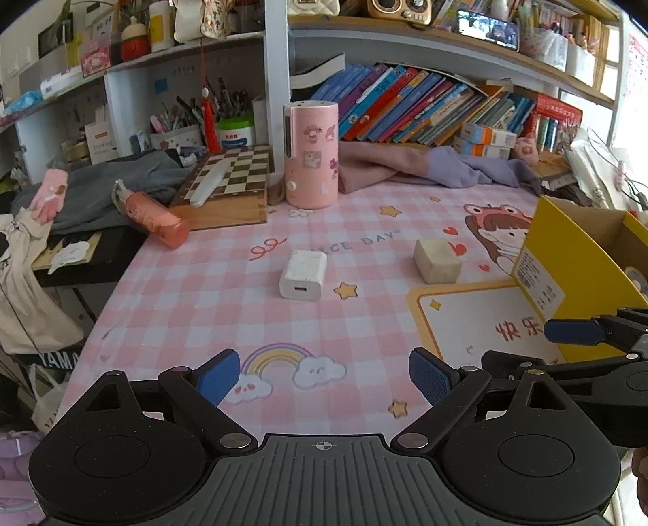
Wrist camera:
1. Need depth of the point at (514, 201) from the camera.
I'd say 522 millimeters.
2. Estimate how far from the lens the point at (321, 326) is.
Maybe 280 millimeters.
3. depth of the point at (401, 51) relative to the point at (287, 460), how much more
542 millimeters farther.
